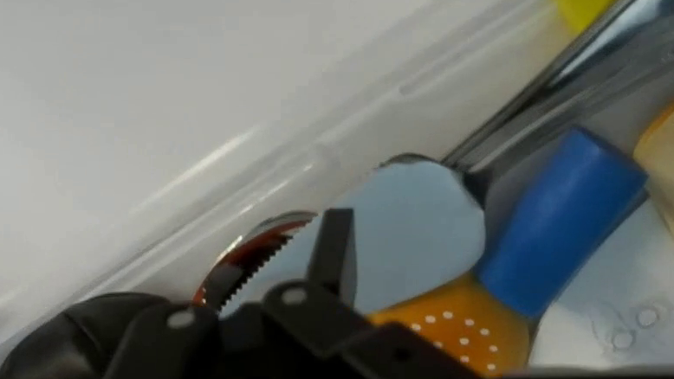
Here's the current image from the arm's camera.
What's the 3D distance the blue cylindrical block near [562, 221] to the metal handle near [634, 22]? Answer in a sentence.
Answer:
The distance from the blue cylindrical block near [562, 221] to the metal handle near [634, 22] is 0.069 metres.
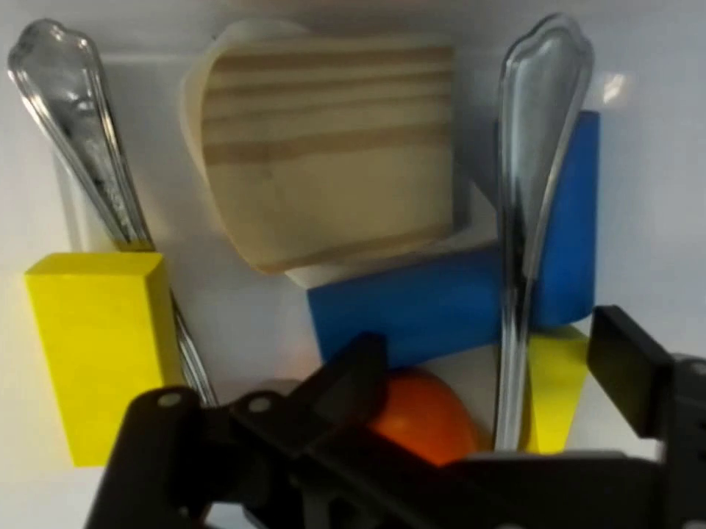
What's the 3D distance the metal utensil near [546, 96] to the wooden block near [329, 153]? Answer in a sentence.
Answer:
The distance from the metal utensil near [546, 96] to the wooden block near [329, 153] is 0.060 metres.
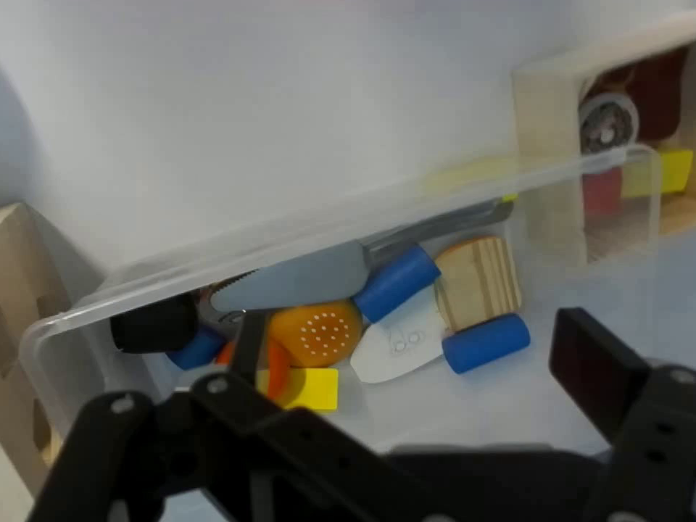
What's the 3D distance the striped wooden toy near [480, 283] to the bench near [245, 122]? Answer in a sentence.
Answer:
The distance from the striped wooden toy near [480, 283] to the bench near [245, 122] is 0.216 metres.
